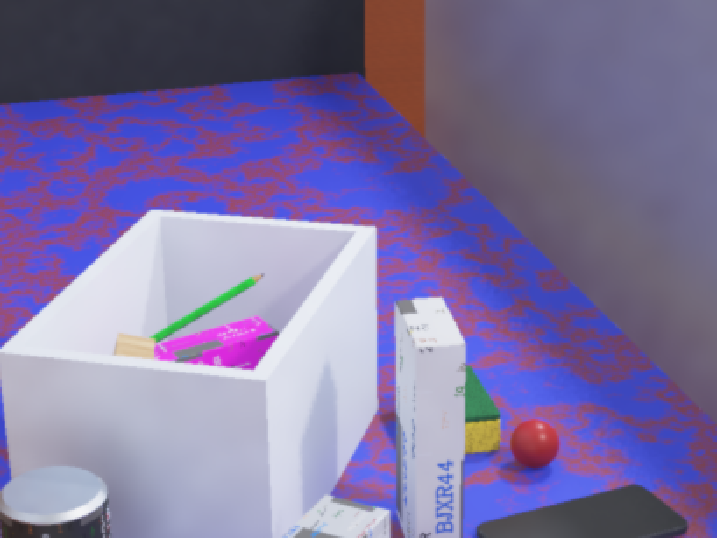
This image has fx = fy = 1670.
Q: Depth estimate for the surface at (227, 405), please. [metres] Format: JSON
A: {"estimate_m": 1.14}
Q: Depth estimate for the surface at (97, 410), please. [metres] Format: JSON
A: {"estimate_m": 1.17}
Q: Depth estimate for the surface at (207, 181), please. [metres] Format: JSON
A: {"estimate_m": 2.03}
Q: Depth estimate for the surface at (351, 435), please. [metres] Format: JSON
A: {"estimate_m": 1.38}
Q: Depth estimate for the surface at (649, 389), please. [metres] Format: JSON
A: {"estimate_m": 1.49}
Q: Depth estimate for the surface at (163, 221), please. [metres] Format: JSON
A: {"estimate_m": 1.43}
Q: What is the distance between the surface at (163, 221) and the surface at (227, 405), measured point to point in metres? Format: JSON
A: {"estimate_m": 0.33}
